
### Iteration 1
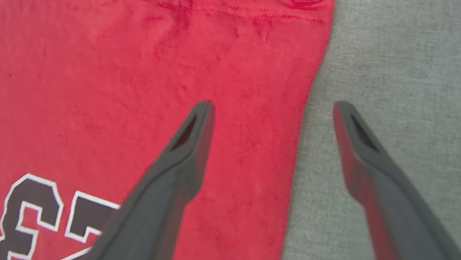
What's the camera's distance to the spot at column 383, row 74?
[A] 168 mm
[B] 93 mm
[A] 168 mm
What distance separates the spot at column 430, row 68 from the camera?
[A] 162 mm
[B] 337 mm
[A] 162 mm
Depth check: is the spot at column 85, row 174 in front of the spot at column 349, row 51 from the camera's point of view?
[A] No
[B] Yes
[A] No
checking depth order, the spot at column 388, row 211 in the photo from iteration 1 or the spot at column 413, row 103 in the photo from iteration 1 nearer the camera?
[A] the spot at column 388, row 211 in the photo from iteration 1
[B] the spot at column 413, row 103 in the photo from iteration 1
[A] the spot at column 388, row 211 in the photo from iteration 1
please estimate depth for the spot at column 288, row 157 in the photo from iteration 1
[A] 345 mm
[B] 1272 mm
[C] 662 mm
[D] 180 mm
[D] 180 mm

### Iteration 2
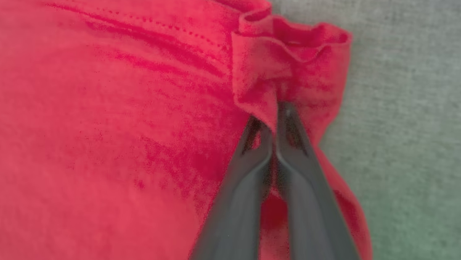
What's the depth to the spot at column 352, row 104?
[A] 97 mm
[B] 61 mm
[A] 97 mm

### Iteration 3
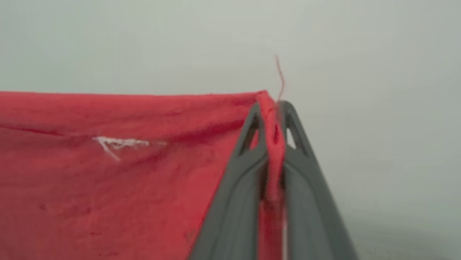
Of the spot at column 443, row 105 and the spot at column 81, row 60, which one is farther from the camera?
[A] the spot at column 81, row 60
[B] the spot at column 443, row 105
[A] the spot at column 81, row 60
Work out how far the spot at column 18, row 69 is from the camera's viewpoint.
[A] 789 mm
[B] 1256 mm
[A] 789 mm
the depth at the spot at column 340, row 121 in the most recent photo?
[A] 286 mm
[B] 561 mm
[B] 561 mm
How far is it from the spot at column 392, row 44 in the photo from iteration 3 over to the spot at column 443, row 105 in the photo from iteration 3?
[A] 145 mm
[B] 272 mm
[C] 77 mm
[A] 145 mm
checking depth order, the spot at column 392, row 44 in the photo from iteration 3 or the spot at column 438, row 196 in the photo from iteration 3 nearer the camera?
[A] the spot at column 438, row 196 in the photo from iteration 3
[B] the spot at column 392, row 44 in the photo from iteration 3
[B] the spot at column 392, row 44 in the photo from iteration 3
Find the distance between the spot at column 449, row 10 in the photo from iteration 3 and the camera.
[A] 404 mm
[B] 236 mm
[A] 404 mm
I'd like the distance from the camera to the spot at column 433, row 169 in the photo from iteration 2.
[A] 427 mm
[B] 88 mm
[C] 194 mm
[B] 88 mm
